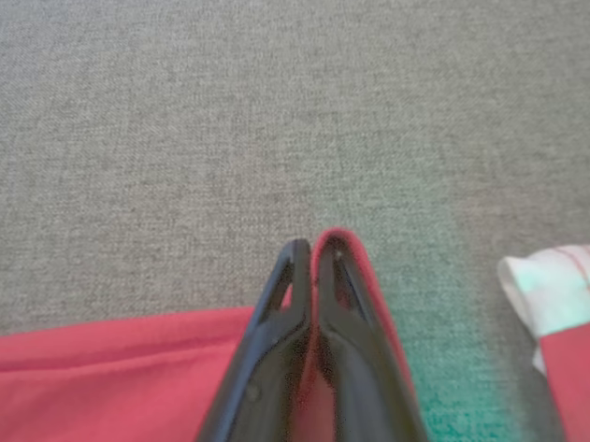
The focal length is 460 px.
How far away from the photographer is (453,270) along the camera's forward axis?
0.108m

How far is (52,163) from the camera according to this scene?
13.3cm

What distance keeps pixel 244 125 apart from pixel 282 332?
0.072 m

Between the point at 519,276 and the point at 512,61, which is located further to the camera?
the point at 512,61

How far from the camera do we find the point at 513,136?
0.124m

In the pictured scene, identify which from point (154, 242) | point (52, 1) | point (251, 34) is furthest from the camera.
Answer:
point (52, 1)

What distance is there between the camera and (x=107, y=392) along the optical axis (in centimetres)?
9.8

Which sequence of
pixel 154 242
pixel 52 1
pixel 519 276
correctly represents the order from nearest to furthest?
pixel 519 276 → pixel 154 242 → pixel 52 1

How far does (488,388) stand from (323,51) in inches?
4.14

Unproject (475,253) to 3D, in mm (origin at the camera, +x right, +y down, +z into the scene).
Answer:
(44, 8, 110)

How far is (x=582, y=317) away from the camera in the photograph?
81 mm

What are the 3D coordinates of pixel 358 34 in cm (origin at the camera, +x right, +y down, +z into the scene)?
(2.0, -6.0, 14.6)

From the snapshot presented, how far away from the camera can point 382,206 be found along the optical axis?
0.117 m

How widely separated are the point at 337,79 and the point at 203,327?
82 millimetres

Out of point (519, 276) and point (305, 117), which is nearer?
point (519, 276)

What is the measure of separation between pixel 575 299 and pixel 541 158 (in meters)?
0.051

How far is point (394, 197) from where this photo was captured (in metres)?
0.118

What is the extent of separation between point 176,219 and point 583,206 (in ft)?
0.343

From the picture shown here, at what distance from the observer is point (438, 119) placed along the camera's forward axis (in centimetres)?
12.8

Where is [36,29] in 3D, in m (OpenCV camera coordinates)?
(-0.091, -0.068, 0.162)

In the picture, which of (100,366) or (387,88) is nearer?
(100,366)

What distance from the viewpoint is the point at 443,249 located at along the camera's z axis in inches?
4.36

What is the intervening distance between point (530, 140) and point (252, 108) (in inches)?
3.09
